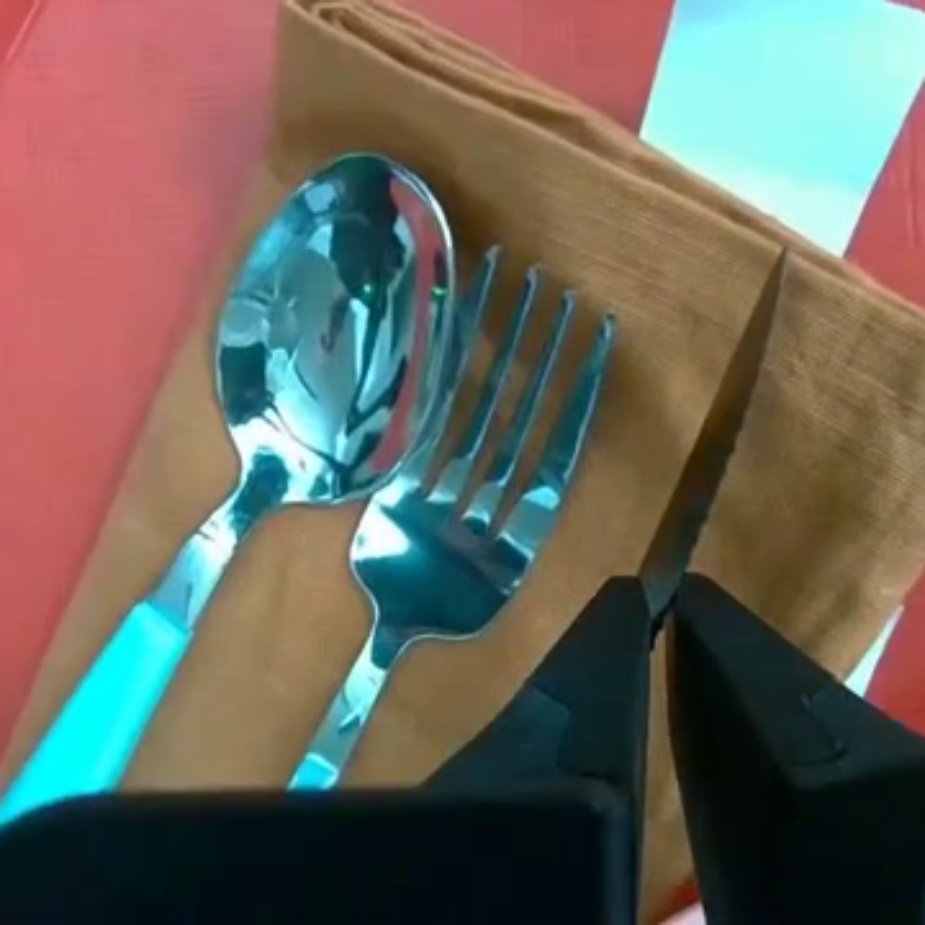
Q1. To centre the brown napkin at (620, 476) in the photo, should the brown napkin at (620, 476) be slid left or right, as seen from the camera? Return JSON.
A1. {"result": "left"}

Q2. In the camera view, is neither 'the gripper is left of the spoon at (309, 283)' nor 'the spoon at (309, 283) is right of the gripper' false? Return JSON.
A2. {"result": "no"}

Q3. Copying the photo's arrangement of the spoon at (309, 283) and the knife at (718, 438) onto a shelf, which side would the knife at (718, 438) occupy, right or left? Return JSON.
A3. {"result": "right"}

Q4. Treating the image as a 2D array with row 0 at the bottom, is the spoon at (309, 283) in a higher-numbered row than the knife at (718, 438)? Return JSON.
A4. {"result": "yes"}

